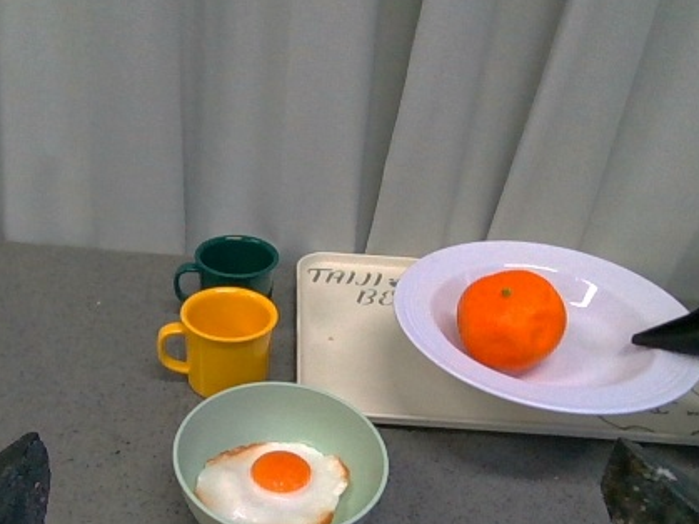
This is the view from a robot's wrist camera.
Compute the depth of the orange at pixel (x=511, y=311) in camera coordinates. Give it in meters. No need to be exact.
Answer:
0.49 meters
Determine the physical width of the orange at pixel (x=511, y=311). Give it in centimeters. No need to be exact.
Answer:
8 centimeters
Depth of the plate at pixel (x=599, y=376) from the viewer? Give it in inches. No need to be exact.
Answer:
19 inches
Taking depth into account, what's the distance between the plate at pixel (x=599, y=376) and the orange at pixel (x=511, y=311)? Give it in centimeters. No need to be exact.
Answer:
8 centimeters
